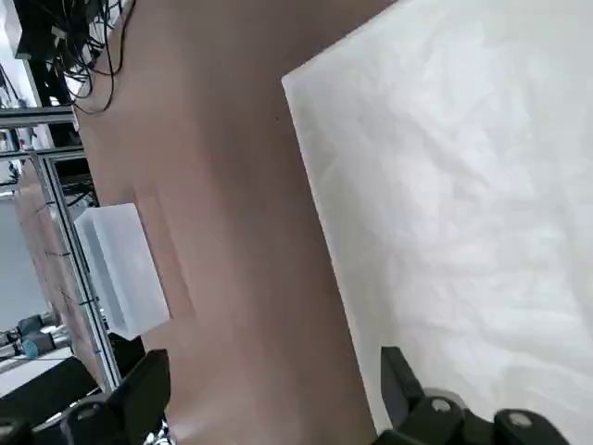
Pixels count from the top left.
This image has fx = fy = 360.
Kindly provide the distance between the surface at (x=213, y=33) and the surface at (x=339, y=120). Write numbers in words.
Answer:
Nine inches.
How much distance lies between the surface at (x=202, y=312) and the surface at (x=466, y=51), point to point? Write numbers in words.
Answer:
Twenty-five inches.
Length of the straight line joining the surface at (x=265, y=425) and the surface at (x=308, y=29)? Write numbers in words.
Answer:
Twenty-five inches.
